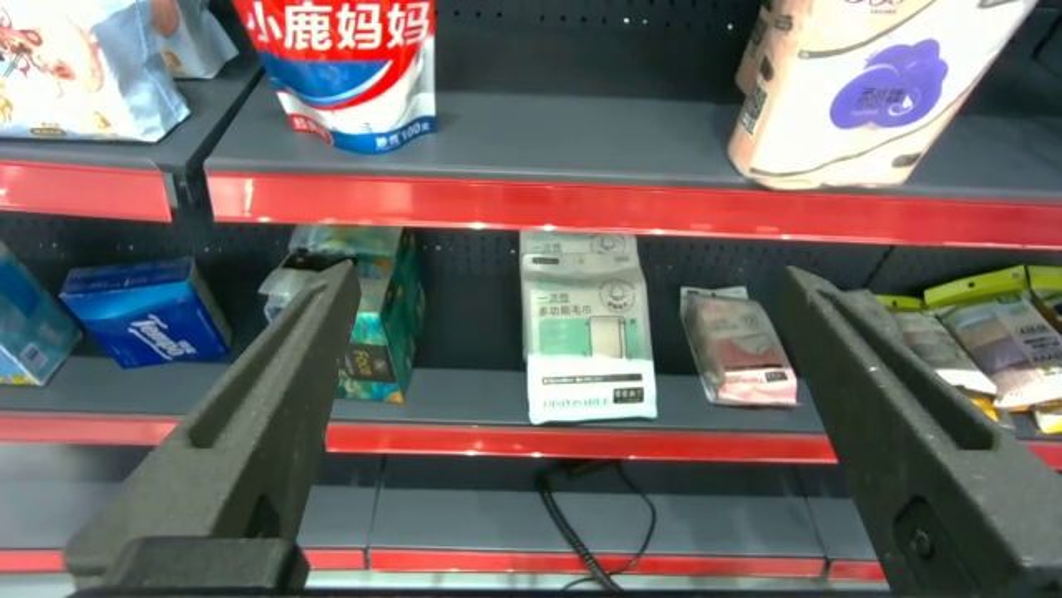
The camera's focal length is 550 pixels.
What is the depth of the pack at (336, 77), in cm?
42.3
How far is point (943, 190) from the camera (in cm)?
44.6
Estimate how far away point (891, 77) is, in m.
0.375
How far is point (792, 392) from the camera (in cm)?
74.2
